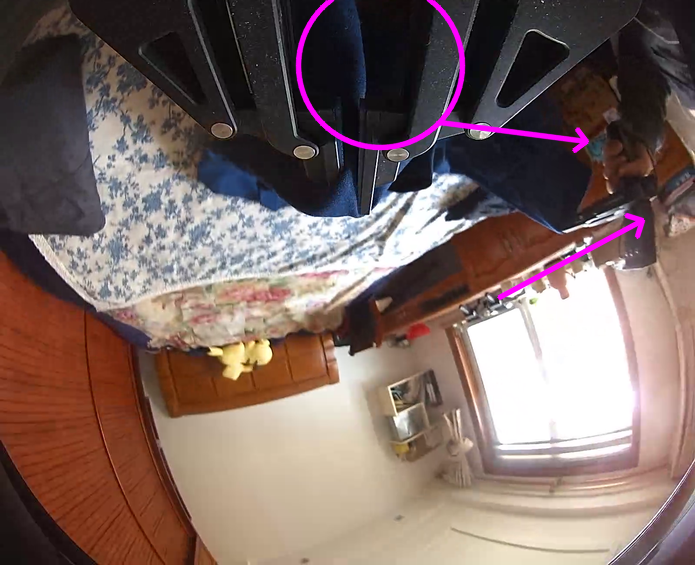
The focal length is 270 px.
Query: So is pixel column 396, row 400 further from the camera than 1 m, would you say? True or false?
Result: True
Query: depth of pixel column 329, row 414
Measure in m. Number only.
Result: 2.08
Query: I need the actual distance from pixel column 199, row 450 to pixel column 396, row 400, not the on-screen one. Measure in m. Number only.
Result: 1.76
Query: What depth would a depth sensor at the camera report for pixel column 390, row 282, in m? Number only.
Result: 1.89
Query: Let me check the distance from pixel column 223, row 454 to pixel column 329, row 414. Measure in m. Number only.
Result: 0.97
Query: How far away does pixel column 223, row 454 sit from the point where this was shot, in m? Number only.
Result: 1.55
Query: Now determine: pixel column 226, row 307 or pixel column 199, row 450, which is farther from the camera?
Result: pixel column 199, row 450
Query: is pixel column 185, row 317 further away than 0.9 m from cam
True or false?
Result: True
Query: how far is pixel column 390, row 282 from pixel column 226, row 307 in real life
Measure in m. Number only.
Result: 1.13
